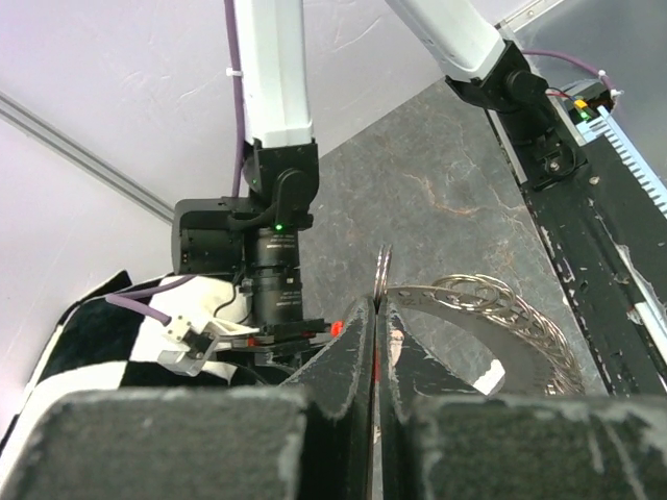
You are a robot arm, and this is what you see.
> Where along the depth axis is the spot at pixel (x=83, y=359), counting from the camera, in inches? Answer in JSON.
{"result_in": 24.6}
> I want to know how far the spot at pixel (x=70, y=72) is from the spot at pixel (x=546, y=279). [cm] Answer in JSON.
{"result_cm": 87.1}
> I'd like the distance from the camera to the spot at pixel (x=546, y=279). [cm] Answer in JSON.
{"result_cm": 45.9}
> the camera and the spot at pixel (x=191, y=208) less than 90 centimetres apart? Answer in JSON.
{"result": true}
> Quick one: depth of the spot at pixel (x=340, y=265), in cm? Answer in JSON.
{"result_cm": 70.3}
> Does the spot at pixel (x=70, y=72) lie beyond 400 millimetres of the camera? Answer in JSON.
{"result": true}
